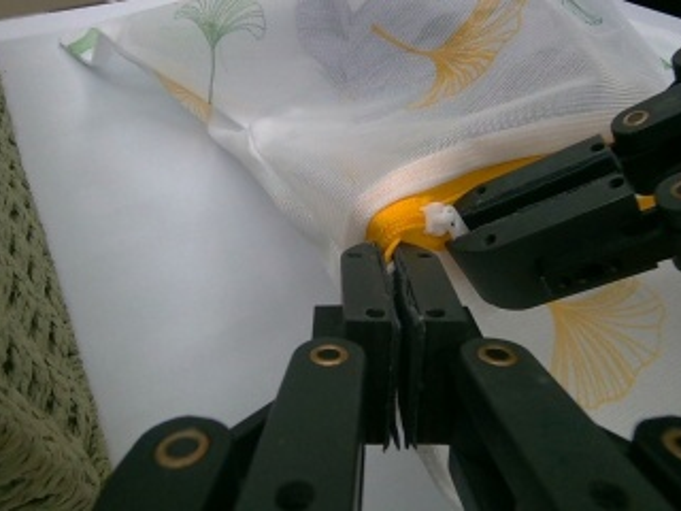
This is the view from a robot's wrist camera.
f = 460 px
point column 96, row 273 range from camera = 7 inches
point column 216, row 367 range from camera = 6 inches
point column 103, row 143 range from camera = 10 inches
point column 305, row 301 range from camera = 7 inches
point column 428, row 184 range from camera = 4 inches
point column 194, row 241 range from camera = 8 inches
